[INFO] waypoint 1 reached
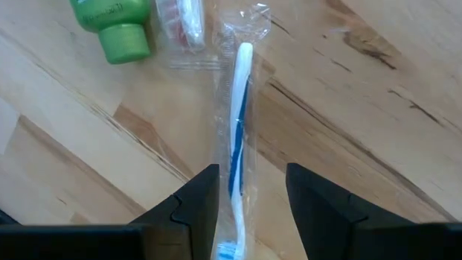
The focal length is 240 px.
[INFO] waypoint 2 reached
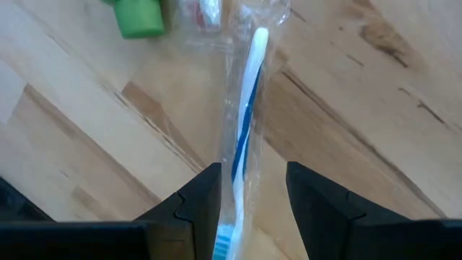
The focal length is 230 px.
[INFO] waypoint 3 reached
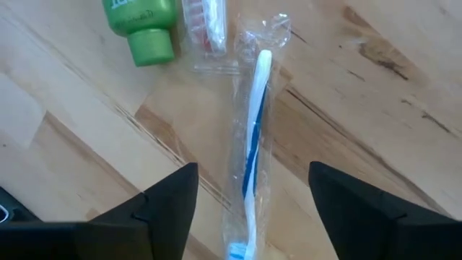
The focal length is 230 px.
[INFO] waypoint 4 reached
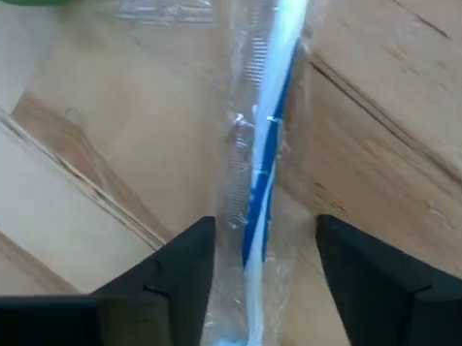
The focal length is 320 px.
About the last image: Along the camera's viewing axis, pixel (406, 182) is 10 centimetres out.
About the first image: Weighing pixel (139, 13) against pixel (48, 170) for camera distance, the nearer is pixel (139, 13).
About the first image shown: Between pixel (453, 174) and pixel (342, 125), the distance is 6 centimetres.
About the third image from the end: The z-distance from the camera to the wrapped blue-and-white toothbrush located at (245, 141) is 14 centimetres.
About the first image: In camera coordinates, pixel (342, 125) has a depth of 13 centimetres.
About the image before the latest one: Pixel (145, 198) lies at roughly 7 centimetres from the camera.
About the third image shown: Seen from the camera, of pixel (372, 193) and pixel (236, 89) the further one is pixel (236, 89).
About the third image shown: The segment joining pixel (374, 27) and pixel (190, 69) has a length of 10 centimetres.
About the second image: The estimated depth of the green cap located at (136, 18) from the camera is 11 centimetres.
